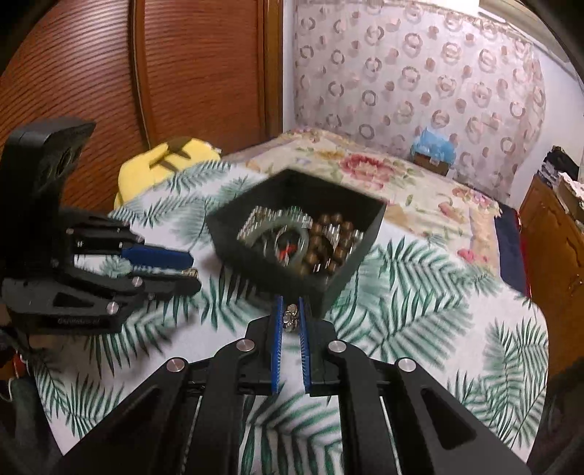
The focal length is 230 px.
distance camera the yellow plush toy at column 172, row 161 60.4 centimeters
Depth reading at the floral bedspread at column 365, row 164? 105.8 centimeters
Depth comparison between the surface at column 160, row 251 and the surface at column 445, row 101: which is farther? The surface at column 445, row 101
What's the front-to-back distance from the surface at column 117, row 274 to the surface at column 359, row 91, relative to the camera? 133.6 centimeters
what's the real distance the yellow plush toy at column 172, row 161 to the floral bedspread at column 365, row 164 89.6 centimeters
I'd like the distance from the camera to the surface at column 343, row 162. 106.8 centimeters
